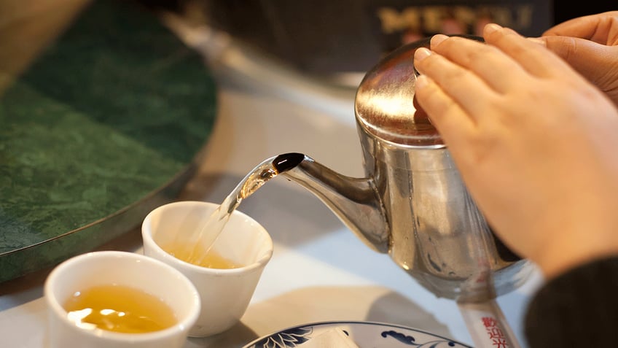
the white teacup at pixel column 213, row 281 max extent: 75 mm
